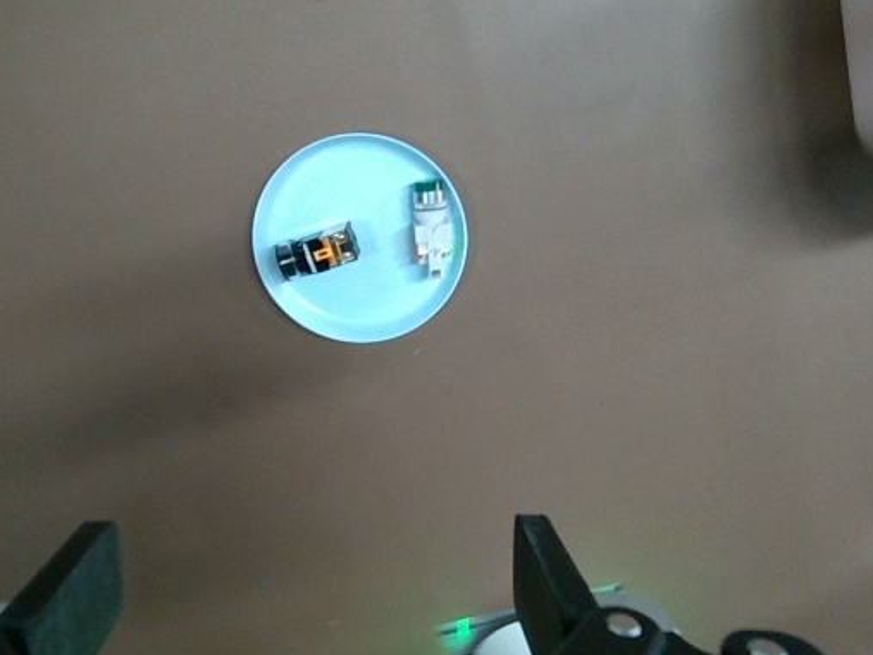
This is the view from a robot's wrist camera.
how do i move the hand so it points straight at the light blue plate at (355, 178), left/right and up/down
Report lengths in cm.
Right 0.2 centimetres, up 11.2 centimetres.

Along the approach vector, what's the offset from the TCP to the light blue plate at (355, 178) (cm)?
Roughly 42.0 centimetres.

